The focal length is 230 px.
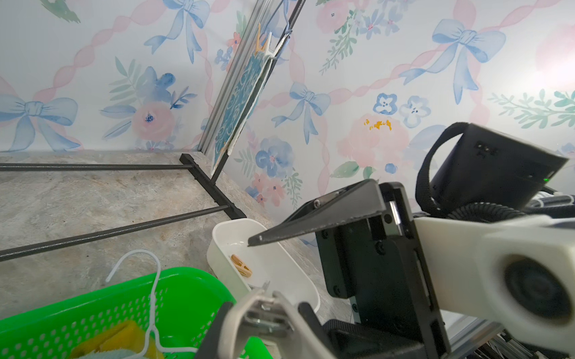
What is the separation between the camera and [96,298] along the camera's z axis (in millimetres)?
215

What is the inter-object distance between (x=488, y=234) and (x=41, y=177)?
62.3 cm

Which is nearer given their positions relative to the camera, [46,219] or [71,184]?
[46,219]

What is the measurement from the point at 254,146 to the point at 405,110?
1.619 ft

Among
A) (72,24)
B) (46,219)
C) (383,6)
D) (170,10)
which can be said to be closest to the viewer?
(46,219)

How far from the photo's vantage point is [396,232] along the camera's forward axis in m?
0.145

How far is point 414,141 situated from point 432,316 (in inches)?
24.24

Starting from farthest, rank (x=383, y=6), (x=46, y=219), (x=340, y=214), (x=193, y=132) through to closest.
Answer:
1. (x=193, y=132)
2. (x=383, y=6)
3. (x=46, y=219)
4. (x=340, y=214)

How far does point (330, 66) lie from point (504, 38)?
0.398 m

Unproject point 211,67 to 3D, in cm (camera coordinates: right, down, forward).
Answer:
(-25.3, -34.5, 73.8)

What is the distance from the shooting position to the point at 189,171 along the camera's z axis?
2.279ft

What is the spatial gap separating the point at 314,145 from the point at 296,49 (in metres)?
0.299

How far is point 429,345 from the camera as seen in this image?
0.412ft

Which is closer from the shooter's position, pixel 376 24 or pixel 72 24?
pixel 72 24

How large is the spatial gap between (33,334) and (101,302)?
0.163 feet

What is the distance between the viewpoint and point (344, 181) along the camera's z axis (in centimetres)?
74.3

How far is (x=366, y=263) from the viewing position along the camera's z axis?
0.155 metres

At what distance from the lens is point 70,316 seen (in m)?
0.198

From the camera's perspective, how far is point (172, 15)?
55.0 centimetres

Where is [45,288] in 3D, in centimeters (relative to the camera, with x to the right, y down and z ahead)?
(-32.0, 13.5, 27.5)

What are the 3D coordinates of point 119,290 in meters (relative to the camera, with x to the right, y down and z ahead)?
(-0.183, 0.113, 0.233)

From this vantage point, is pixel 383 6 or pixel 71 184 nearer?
pixel 71 184

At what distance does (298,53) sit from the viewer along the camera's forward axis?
0.748 metres
